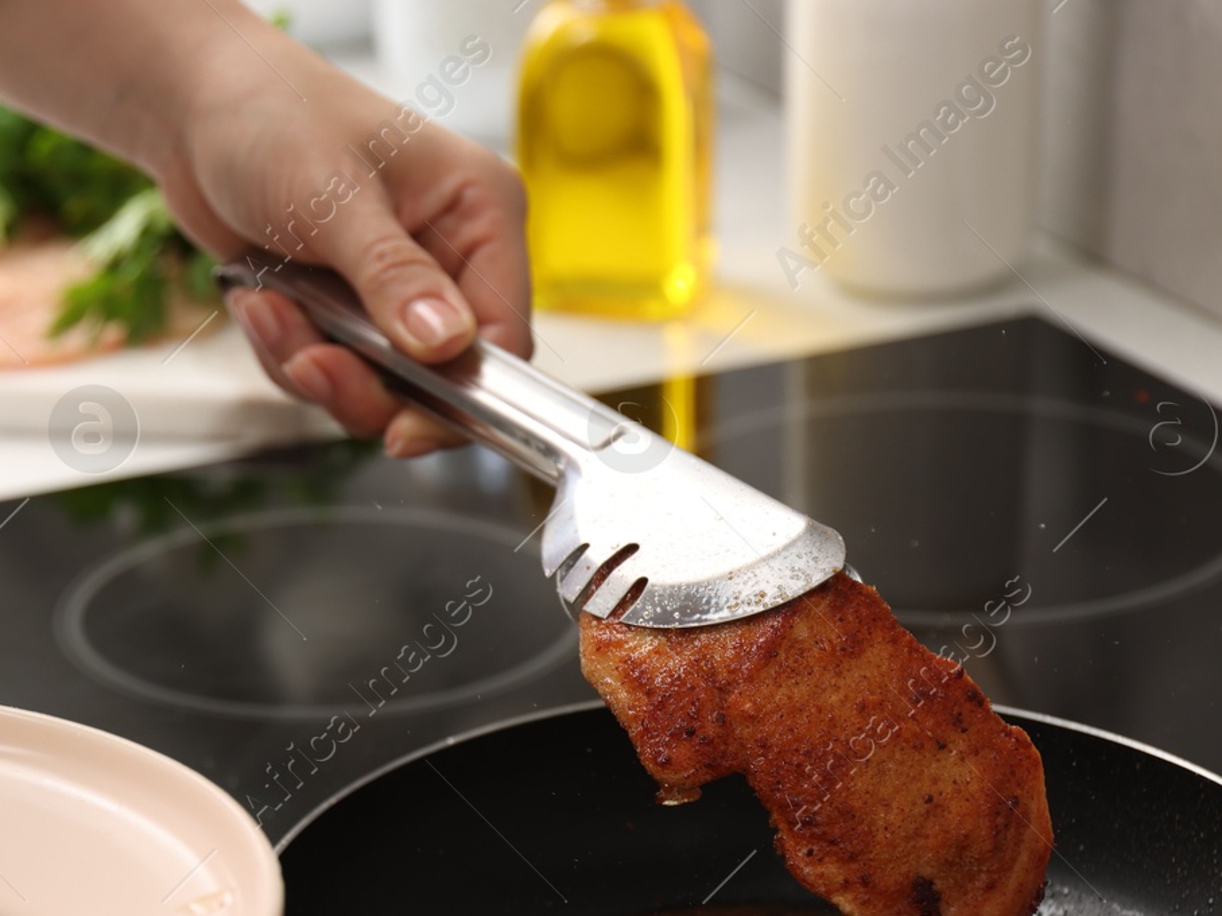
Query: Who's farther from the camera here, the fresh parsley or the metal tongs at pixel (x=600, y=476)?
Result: The fresh parsley.
